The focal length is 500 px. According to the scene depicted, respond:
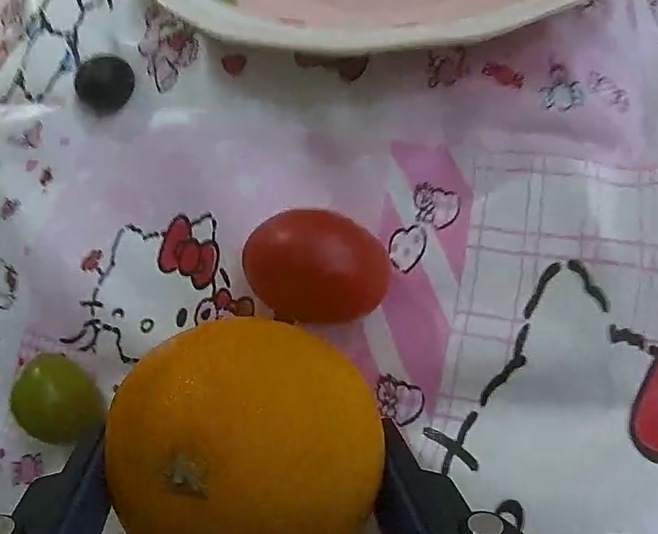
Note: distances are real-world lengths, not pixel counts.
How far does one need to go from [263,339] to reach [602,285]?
0.087 metres

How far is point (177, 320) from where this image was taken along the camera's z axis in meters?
0.147

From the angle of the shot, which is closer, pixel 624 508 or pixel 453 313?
pixel 624 508

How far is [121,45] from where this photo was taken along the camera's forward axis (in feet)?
0.577

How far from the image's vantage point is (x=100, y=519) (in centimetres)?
8.5

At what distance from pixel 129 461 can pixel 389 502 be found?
5.3 cm

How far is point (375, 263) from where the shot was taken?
0.127m

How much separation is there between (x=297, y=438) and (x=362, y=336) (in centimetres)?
5.3

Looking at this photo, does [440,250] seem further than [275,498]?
Yes

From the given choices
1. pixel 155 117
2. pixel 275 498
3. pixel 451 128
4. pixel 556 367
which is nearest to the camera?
pixel 275 498

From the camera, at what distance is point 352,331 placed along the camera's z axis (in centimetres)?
13.7

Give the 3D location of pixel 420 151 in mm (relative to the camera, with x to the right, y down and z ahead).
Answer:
(27, -34, 142)

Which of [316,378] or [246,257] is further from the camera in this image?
[246,257]

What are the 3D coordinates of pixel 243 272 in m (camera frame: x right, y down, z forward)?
(-0.025, 0.002, 0.145)

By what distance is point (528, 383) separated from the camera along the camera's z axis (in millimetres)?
118

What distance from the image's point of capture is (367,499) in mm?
92

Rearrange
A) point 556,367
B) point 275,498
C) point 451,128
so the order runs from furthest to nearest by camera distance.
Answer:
point 451,128, point 556,367, point 275,498

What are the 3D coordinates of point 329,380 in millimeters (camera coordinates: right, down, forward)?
(0, 22, 96)

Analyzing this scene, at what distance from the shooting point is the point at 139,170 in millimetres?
162

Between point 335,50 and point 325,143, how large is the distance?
0.031 meters

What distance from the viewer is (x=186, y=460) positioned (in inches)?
3.24

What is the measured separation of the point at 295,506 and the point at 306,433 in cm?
1.4

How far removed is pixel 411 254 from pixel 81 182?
11.9 cm
